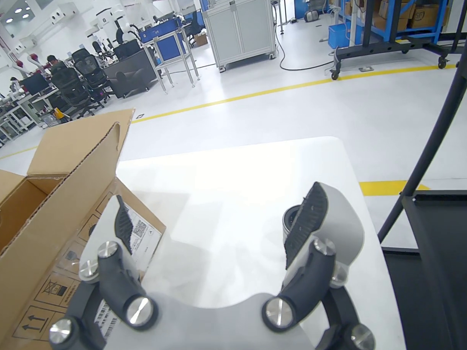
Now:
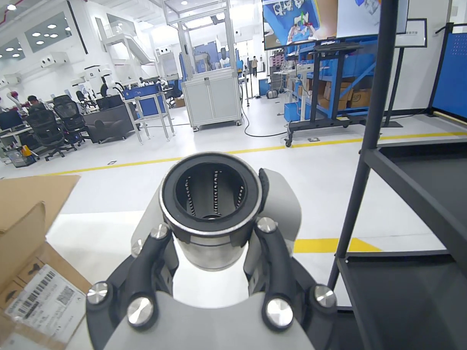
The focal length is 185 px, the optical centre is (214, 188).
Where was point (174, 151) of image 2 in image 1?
[201, 98]
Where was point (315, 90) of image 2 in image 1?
[370, 6]
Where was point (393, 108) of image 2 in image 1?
[462, 30]
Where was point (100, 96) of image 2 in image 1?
[117, 44]
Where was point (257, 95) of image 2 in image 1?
[292, 19]
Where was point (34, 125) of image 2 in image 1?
[60, 86]
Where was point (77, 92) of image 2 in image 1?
[94, 43]
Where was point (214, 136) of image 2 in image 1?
[244, 76]
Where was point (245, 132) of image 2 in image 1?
[280, 66]
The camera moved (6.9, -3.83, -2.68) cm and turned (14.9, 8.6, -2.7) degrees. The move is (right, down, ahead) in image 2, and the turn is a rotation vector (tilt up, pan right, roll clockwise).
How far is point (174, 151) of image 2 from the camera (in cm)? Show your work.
In image 1: (201, 98)
Lens distortion: small
Corrected for the turn = (201, 98) rotated by (-14.9, -8.6, 2.7) degrees = (178, 150)
Parallax in x = 178 − 174 = 4 px, too small to triangulate
Estimated depth ≈ 262.5 cm
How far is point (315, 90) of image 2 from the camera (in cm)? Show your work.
In image 1: (370, 6)
Lens distortion: too large to triangulate
Estimated depth ≈ 203.5 cm
